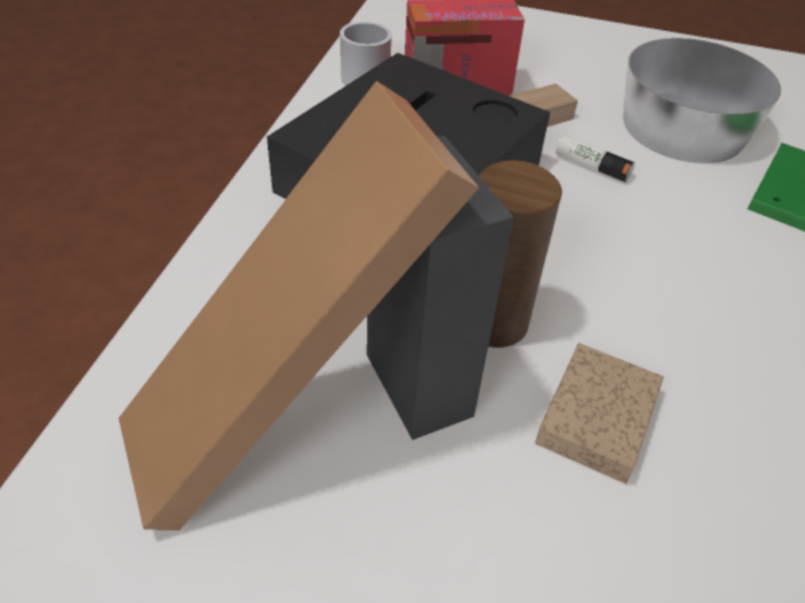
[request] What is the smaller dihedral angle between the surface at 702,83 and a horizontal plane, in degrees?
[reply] 78
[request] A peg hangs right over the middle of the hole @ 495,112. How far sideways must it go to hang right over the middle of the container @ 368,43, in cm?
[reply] 13.3
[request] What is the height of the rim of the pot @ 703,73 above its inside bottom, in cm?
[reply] 4.0
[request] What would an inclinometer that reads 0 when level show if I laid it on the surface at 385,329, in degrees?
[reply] 90
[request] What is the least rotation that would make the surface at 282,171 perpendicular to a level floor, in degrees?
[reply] 0
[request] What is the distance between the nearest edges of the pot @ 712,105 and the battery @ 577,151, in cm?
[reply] 3.4
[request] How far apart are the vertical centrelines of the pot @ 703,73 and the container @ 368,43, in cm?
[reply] 23.4
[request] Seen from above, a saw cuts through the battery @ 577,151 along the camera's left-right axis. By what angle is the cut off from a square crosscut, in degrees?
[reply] 58
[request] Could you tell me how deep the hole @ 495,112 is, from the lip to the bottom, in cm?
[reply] 0.3
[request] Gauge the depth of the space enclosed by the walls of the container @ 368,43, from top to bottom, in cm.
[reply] 3.3
